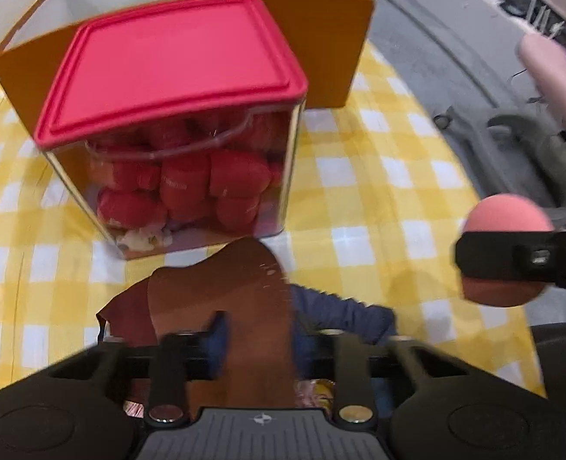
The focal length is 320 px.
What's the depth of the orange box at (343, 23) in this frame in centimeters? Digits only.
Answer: 20.3
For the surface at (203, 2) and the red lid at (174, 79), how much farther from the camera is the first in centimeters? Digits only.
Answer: 3.8
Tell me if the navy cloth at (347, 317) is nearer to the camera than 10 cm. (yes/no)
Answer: No
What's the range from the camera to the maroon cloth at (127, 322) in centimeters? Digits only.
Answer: 16.4
